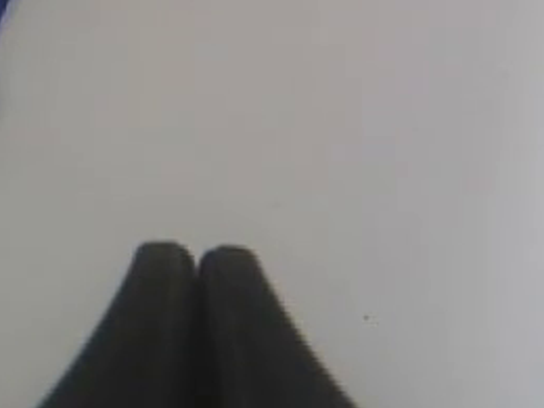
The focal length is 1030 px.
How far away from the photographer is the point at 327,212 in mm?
363

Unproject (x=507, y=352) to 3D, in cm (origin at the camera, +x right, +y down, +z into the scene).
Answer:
(7.0, 4.3, 32.7)

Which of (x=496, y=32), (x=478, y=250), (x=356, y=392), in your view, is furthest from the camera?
(x=496, y=32)

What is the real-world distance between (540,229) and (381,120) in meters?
0.072

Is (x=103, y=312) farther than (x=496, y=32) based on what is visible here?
No

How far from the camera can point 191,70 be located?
41.5 cm

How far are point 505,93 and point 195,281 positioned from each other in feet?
1.090

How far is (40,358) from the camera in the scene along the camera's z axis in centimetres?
30.8

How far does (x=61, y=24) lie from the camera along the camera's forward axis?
432 millimetres

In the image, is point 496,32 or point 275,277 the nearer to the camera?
point 275,277

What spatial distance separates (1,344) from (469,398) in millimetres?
137

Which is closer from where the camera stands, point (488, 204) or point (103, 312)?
point (103, 312)

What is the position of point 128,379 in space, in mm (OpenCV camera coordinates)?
(-12, 14, 88)

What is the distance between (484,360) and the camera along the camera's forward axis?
0.324m

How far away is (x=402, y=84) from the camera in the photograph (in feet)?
1.376

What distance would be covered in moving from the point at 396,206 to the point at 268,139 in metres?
0.054

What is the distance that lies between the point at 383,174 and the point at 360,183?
0.034 ft

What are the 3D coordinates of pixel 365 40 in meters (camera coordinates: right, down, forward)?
(0.040, -0.069, 0.439)

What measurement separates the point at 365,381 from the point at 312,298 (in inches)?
1.30

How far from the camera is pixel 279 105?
40.3 cm

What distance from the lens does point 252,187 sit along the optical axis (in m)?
0.368

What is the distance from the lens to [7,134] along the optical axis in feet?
1.239

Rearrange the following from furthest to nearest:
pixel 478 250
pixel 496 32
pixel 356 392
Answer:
pixel 496 32 > pixel 478 250 > pixel 356 392
